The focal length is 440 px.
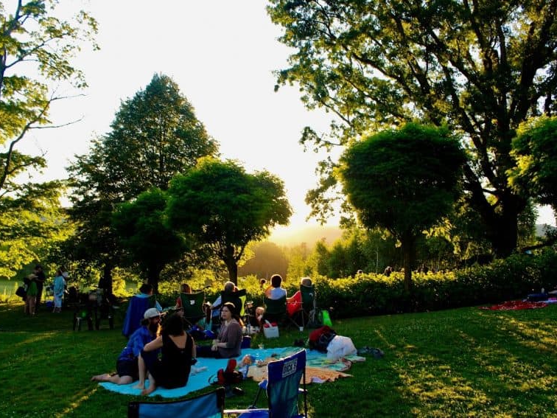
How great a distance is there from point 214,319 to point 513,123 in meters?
15.1

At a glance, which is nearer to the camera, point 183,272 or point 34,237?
point 34,237

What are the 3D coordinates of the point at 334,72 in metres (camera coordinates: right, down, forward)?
(2.61, -6.38, 20.52)

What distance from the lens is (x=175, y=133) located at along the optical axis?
28.3 metres

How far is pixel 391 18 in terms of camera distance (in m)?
19.3

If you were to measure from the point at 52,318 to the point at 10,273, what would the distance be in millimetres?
10994

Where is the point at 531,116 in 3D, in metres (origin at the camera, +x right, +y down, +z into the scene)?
(11.11, -4.08, 19.19)

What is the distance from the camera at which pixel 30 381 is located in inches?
279

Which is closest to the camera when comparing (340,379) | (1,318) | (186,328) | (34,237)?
(340,379)

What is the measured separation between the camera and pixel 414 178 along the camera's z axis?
13.2m

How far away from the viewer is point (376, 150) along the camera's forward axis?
1351cm

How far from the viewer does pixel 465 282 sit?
14.2 meters

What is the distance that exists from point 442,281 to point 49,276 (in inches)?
999

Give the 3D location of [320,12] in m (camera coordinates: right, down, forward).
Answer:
(1.92, -9.05, 20.23)

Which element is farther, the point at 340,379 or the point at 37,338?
the point at 37,338

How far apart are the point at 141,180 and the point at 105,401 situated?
2173cm

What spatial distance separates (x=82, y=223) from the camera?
81.1 ft

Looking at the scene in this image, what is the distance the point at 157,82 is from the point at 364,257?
145 feet

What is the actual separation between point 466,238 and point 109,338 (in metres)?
21.0

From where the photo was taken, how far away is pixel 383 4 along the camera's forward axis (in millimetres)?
19258

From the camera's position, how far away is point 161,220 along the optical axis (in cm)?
1809

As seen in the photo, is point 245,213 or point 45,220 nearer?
point 245,213

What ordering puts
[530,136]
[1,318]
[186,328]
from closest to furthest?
[186,328], [530,136], [1,318]
